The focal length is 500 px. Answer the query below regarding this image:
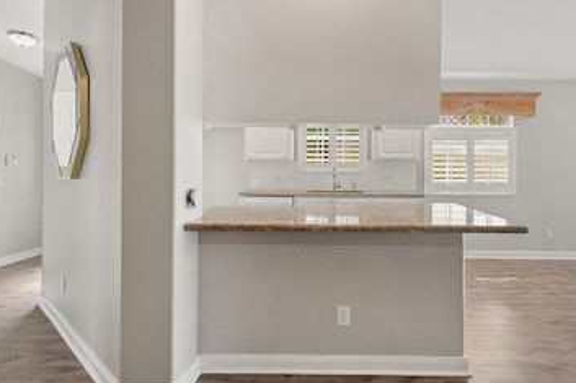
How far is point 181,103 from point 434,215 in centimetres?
160

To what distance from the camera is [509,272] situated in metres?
5.52

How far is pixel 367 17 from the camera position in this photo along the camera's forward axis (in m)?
2.92

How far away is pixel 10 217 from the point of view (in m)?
6.30

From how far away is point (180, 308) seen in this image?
2627 millimetres

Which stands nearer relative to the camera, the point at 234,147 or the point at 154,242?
the point at 154,242

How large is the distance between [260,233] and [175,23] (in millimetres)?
1217

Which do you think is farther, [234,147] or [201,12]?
[234,147]

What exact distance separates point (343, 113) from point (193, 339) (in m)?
1.56

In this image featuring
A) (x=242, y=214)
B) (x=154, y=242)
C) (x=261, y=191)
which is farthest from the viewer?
(x=261, y=191)

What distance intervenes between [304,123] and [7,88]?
15.0ft

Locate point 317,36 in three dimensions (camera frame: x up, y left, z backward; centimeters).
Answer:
(94, -18, -296)

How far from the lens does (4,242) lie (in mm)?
6211

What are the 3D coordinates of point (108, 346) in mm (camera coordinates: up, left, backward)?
(-804, 927, -2761)

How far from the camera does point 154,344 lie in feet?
8.37

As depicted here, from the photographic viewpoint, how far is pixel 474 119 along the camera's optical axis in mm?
6503

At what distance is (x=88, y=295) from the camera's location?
3.08 m

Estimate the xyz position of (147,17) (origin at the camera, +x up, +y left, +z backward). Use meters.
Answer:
(0.86, 0.68, -2.45)

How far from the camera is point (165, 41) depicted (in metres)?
2.45

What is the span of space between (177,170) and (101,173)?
1.68ft

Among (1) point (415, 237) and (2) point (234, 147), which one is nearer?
(1) point (415, 237)

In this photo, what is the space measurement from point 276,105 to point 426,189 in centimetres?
403

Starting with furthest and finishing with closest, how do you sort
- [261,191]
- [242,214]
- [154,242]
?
[261,191] > [242,214] > [154,242]
